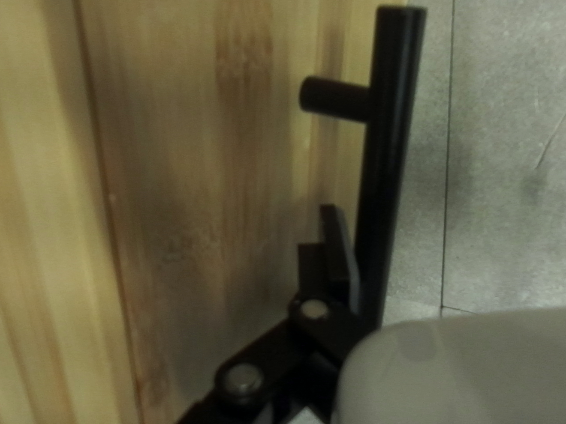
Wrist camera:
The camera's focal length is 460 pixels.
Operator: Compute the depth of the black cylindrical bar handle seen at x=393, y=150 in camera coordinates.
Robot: 0.123 metres
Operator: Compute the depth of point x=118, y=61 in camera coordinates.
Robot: 0.079 metres
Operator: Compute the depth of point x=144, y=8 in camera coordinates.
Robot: 0.081 metres
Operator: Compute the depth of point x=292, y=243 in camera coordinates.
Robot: 0.151 metres
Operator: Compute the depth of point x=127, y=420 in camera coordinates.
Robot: 0.109 metres
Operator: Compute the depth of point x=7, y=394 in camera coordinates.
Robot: 0.134 metres
